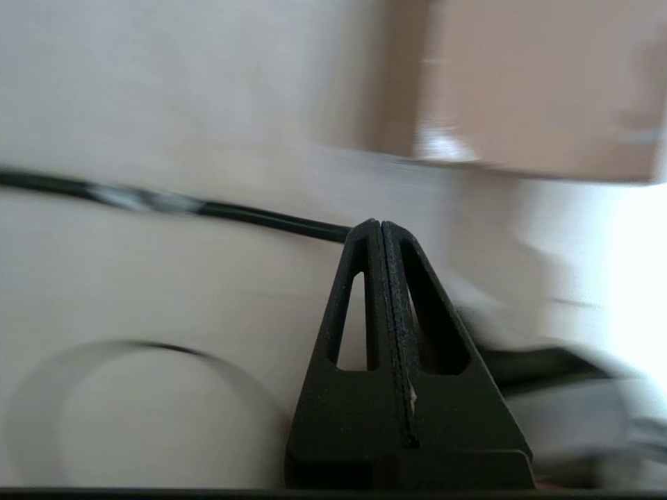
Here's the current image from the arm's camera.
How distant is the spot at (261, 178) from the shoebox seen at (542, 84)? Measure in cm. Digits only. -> 34.0
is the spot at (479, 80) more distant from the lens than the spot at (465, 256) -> No.
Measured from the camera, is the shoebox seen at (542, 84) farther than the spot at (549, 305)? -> No.
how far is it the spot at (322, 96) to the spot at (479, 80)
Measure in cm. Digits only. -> 18.6
